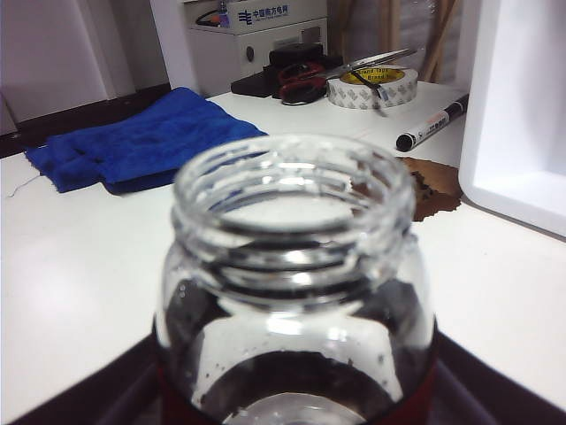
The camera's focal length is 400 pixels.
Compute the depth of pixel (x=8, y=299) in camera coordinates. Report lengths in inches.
10.5
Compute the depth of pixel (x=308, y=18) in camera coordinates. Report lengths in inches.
83.1
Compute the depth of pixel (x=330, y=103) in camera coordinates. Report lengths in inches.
22.2
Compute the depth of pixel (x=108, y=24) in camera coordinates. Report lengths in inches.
139.3
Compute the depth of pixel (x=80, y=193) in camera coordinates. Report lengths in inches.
15.2
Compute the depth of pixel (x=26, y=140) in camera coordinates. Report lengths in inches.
113.4
